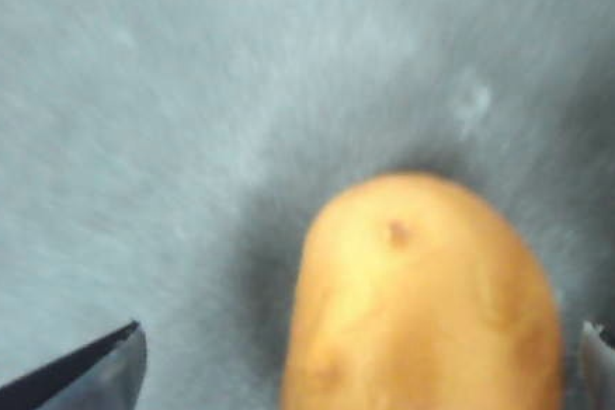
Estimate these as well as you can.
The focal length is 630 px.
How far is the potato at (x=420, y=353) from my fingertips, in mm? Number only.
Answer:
13
